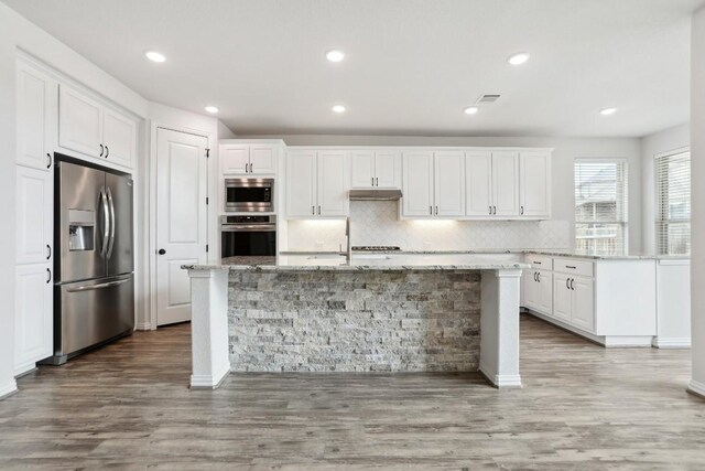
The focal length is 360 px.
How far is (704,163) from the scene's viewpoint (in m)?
2.33

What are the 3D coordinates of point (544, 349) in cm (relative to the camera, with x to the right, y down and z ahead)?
(188, 111, 347)

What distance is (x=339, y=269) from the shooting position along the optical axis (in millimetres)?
2334

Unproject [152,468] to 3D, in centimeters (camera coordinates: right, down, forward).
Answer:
(-94, 109, 167)

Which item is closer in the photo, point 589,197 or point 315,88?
point 315,88

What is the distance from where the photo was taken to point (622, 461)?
67.9 inches

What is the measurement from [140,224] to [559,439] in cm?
434

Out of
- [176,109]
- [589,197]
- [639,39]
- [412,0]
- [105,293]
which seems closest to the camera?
[412,0]

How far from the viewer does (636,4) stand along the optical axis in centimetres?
237

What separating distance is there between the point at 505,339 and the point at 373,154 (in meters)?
3.28

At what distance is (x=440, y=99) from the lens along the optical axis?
4.00 m

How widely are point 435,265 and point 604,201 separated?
4670mm

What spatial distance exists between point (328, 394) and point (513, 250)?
3.75 m

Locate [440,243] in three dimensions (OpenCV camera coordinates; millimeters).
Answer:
(1340, 118, 5445)

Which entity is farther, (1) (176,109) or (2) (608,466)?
(1) (176,109)

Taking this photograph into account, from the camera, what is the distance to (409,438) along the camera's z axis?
1916 millimetres

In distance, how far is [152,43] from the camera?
2.84 metres

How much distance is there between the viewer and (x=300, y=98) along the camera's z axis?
3.96 m

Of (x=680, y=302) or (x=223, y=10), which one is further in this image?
(x=680, y=302)

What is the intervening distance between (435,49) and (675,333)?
3578mm

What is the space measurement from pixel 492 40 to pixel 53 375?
4.32 m

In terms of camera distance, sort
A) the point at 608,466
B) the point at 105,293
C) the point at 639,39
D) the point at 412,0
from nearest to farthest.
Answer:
the point at 608,466
the point at 412,0
the point at 639,39
the point at 105,293

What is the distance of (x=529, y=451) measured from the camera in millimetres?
1802
